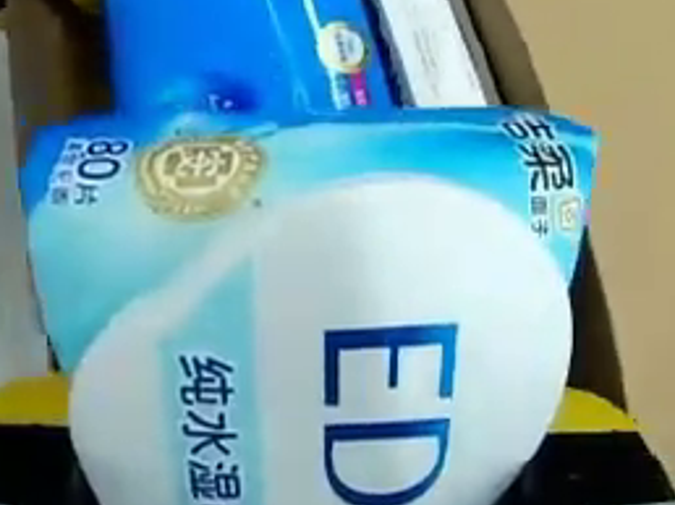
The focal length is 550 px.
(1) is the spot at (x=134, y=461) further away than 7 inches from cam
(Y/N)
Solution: N
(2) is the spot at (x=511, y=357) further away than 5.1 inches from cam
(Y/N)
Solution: N
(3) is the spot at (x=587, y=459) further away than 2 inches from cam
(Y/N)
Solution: Y
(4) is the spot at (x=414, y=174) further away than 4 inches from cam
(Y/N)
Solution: N
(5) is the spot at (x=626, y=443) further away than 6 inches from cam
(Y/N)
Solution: N
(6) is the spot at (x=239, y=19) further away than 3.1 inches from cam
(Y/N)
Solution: Y
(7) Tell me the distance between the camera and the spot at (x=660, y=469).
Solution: approximately 2.9 inches
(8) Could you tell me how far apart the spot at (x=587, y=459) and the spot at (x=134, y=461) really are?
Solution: approximately 2.8 inches
